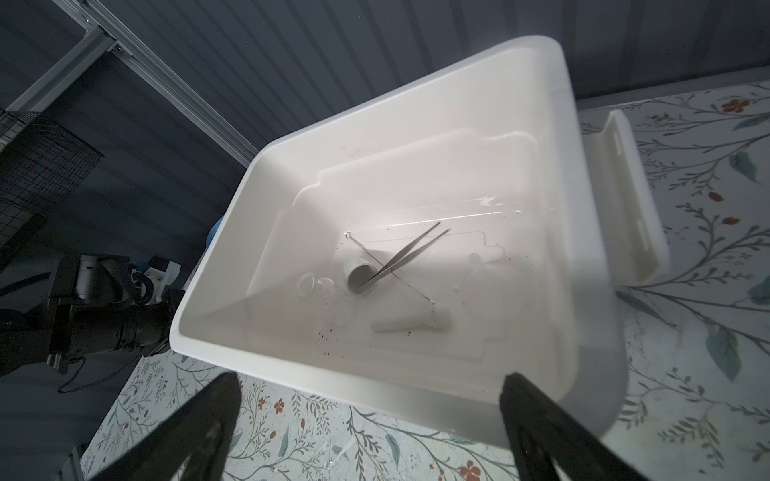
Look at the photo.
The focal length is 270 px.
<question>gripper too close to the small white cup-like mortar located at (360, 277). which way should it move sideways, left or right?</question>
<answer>Right.</answer>
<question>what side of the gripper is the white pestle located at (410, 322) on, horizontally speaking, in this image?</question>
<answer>Right.</answer>
